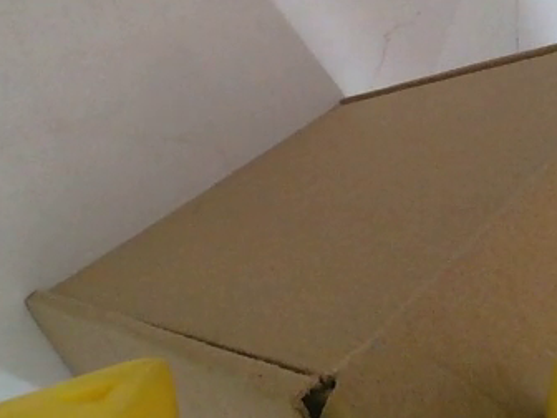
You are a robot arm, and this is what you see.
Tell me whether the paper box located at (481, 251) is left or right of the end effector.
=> right
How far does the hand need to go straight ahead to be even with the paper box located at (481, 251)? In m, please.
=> Looks like 0.024 meters.
